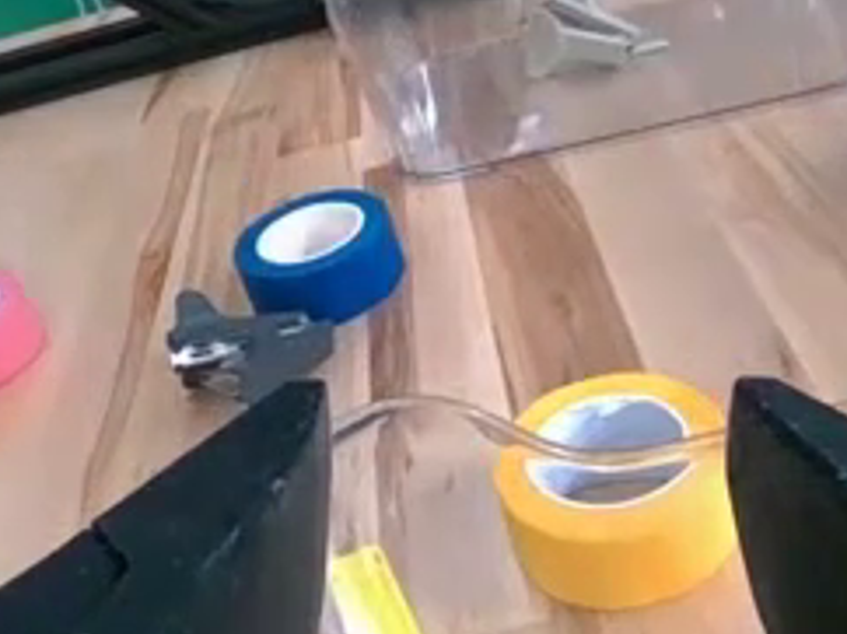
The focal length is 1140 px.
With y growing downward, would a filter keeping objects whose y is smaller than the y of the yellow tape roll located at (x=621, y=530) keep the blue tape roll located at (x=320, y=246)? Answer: yes
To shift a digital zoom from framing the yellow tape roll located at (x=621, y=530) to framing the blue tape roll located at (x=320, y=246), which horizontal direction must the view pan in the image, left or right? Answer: left
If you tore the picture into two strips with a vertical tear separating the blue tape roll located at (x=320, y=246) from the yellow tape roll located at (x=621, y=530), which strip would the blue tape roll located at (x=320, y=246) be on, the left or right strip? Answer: left
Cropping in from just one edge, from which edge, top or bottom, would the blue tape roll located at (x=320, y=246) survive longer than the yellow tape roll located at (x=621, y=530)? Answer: bottom
